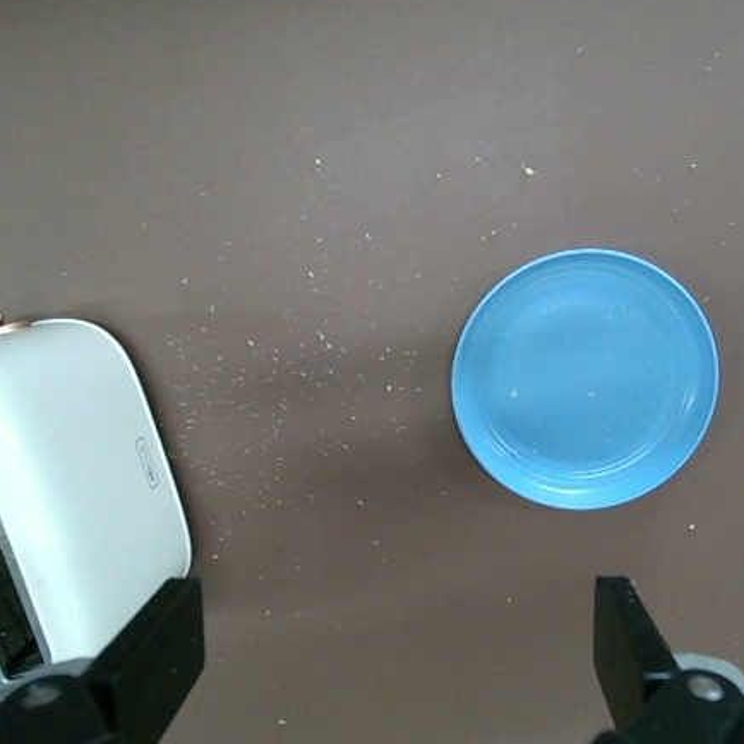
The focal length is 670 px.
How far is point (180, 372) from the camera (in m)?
0.508
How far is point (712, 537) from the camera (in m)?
0.539
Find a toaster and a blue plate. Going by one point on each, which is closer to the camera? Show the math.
Toaster: at (31, 479), depth: about 36.0 cm
Blue plate: at (587, 362), depth: about 50.6 cm
Compare the depths: 36.0 < 50.6
Closer to the camera: toaster
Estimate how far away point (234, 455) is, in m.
0.520
